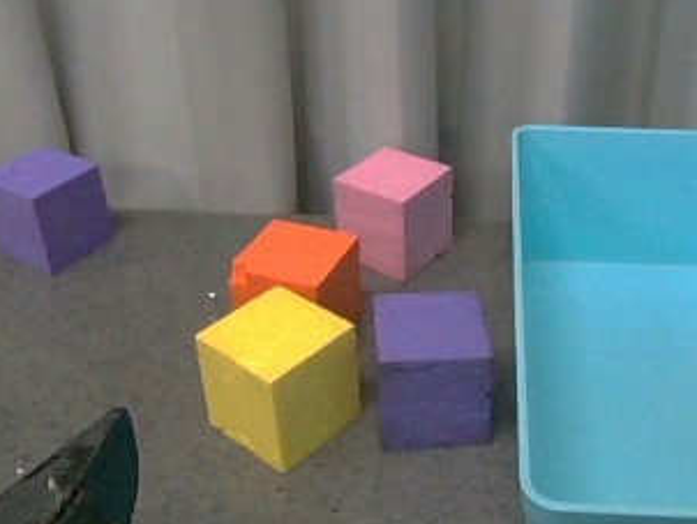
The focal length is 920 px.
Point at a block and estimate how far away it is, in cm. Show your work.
Position in the image: (278, 361)
Edge pixels: (233, 310), (329, 437)
Size in the image = √((329 − 233)² + (437 − 310)²) = 159 px
Actual size ≈ 8.4 cm
Depth = focal length × actual size ÷ size in the image = 920 × 8.4 ÷ 159 = 48.6 cm
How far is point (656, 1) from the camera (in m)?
0.68
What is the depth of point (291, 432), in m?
0.47
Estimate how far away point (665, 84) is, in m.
0.70
